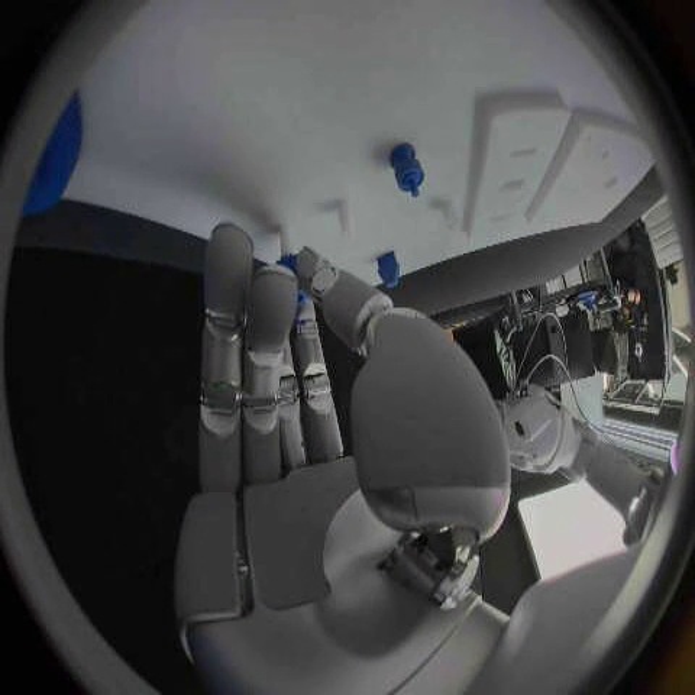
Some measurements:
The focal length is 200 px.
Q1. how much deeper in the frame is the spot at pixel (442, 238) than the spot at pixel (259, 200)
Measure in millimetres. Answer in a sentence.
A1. The camera's distance to the spot at pixel (442, 238) is greater than its distance to the spot at pixel (259, 200) by 70 millimeters.

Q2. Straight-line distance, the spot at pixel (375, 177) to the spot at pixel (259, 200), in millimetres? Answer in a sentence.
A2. The 3D distance between the spot at pixel (375, 177) and the spot at pixel (259, 200) comes to 64 millimeters.

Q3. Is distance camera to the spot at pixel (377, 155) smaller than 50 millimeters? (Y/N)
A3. N

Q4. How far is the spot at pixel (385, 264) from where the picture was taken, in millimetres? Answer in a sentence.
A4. From the look of it, the spot at pixel (385, 264) is 171 millimeters from the camera.

